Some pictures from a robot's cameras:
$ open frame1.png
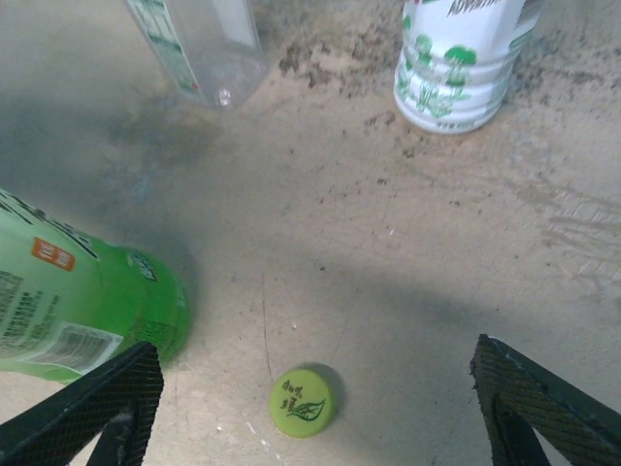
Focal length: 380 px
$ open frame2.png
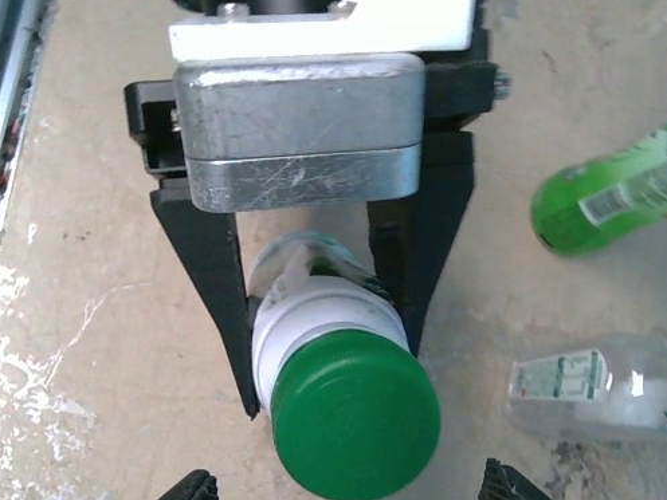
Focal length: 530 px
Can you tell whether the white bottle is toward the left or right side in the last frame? Right
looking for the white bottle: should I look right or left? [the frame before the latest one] Right
